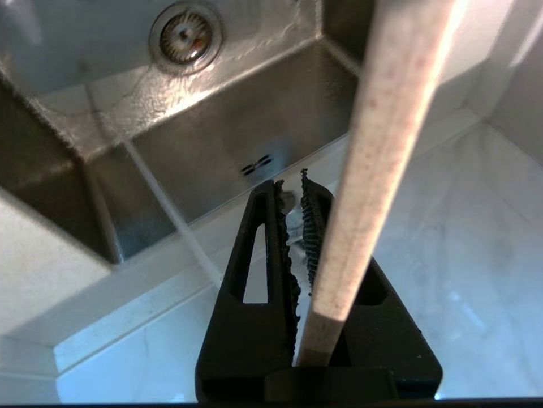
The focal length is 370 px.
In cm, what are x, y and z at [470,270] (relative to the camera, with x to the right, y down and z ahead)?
(29.8, 10.0, 55.4)

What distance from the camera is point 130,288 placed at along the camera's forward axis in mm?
538

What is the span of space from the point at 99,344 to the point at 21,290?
177 mm

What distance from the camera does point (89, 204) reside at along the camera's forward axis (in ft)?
1.727

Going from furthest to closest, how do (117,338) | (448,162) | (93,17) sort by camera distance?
1. (448,162)
2. (117,338)
3. (93,17)

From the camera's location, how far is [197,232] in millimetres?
559

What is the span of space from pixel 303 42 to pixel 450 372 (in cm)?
57.9

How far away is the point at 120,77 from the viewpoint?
0.523 metres

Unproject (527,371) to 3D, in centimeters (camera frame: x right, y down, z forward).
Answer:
(33.0, 21.6, 47.7)

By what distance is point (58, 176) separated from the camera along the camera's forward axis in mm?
465

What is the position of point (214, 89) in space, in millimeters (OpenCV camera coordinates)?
(-103, -202, 641)

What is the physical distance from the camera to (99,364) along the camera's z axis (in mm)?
526

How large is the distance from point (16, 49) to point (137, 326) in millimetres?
406

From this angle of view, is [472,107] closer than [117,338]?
No

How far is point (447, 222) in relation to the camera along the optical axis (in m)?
0.595

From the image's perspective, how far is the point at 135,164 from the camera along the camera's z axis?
601 millimetres

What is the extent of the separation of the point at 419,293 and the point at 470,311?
7.0 cm

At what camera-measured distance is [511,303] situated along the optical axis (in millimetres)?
526

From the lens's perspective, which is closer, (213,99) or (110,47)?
(110,47)

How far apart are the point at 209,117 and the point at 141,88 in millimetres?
124

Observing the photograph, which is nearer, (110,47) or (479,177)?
(110,47)

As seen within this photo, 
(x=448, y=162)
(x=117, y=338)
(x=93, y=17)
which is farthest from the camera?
(x=448, y=162)

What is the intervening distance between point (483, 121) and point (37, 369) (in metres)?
0.836
